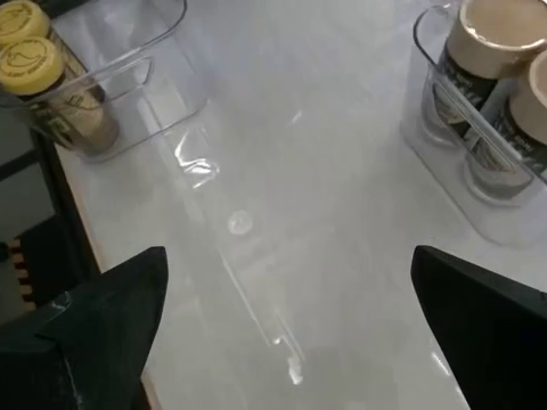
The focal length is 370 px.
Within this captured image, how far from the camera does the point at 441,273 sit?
93mm

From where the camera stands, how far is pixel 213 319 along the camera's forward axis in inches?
11.64

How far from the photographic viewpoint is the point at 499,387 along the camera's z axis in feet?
0.250

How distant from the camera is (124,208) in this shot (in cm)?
34.6

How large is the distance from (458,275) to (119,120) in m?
0.370

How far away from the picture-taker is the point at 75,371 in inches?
2.40

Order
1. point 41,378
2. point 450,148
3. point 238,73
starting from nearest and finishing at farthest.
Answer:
1. point 41,378
2. point 450,148
3. point 238,73

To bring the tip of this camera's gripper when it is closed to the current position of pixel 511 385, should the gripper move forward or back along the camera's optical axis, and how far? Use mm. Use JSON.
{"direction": "back", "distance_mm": 36}

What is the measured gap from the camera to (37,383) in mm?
52

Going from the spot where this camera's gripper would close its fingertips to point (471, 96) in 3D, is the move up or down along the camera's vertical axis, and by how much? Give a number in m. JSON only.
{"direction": "up", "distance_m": 0.094}

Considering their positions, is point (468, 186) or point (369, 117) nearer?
point (468, 186)

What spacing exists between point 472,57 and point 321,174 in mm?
144

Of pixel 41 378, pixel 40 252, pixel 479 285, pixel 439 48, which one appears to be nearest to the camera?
pixel 41 378

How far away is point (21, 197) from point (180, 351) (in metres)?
1.474

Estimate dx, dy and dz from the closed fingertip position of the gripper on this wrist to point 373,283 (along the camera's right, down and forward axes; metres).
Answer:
(0.070, 0.043, 0.182)

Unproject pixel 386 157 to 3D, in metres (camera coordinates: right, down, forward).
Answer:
(0.101, -0.042, 0.333)

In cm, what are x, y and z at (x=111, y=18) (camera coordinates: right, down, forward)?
(-20.4, -23.4, 45.5)

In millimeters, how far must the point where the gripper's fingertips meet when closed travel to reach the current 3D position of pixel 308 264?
198

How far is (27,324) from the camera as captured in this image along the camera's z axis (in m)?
0.062

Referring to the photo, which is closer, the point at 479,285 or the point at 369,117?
the point at 479,285

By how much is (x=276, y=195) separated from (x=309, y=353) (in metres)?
0.134

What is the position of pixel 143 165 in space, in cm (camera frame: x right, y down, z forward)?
(-13.0, -3.9, 36.3)

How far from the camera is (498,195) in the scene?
0.284 m

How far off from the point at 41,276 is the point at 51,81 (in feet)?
3.967

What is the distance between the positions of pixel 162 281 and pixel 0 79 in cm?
26.8

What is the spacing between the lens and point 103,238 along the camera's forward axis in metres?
0.337

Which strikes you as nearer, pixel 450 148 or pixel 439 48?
pixel 439 48
